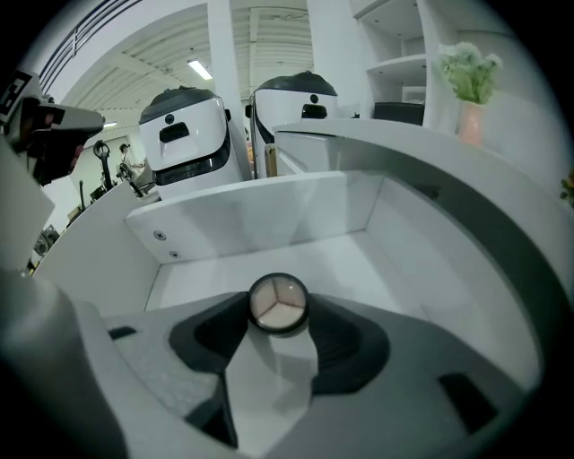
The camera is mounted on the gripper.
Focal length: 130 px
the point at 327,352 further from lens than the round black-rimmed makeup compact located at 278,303 no
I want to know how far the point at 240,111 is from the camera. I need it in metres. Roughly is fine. The depth is 1.02 metres.
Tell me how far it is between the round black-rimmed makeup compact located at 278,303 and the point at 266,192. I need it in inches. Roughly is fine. I get 4 inches.
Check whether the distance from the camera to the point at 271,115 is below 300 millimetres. no
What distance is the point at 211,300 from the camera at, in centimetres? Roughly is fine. Around 8 centimetres.
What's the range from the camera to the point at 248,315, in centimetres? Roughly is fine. Estimated at 9 centimetres.
